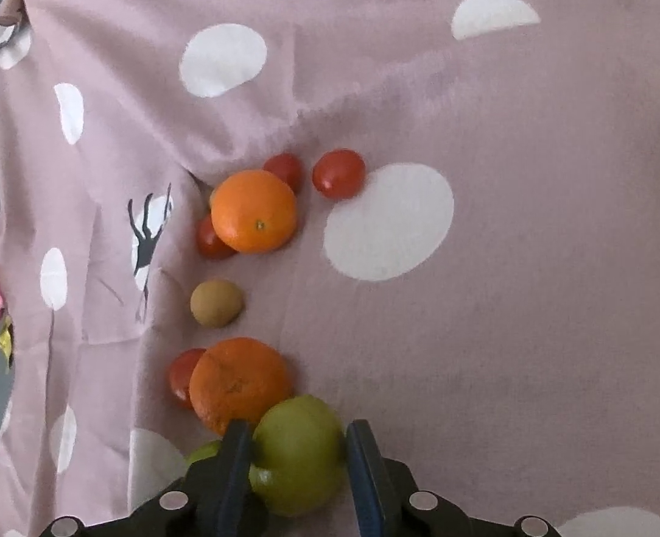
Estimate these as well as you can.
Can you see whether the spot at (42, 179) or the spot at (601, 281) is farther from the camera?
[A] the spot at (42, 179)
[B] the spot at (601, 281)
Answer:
A
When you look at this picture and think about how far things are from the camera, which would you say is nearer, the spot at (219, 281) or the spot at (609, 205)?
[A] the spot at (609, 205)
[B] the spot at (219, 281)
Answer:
A
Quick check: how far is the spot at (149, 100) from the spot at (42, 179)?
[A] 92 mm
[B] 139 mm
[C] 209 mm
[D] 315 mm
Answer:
C
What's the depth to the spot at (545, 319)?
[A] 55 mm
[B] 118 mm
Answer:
B
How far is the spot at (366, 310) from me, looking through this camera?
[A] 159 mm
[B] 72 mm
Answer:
A
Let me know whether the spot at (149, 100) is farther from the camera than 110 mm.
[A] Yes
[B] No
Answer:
A
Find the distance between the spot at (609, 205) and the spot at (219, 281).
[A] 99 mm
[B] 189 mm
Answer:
B
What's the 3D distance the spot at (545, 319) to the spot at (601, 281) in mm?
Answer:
28 mm
